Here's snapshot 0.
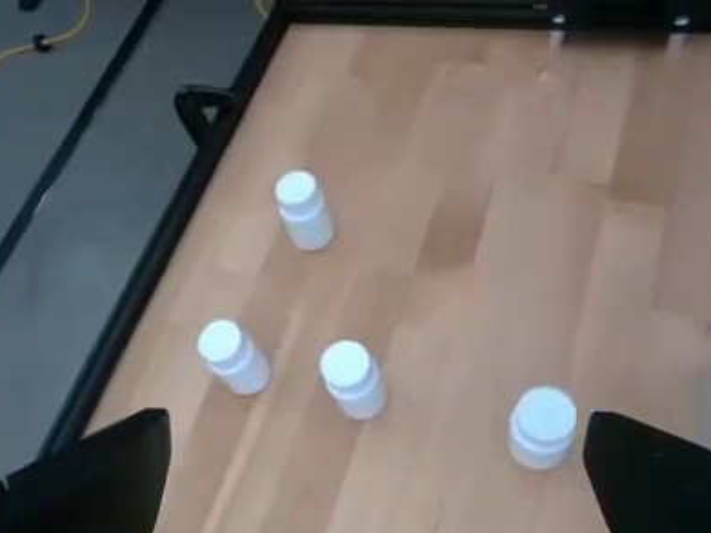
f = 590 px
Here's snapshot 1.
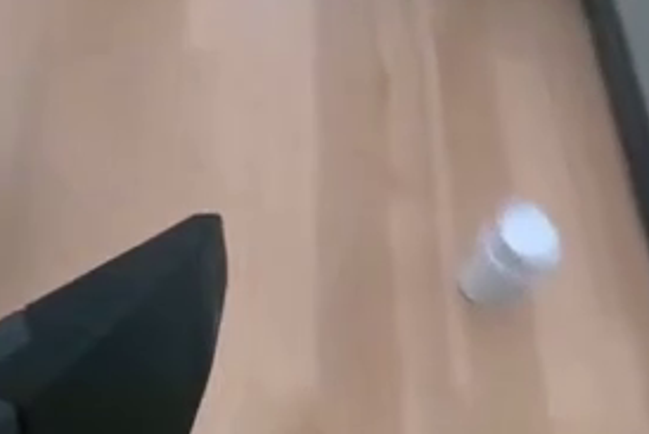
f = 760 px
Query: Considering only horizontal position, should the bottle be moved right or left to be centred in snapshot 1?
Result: left
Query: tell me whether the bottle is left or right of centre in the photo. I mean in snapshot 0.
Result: left
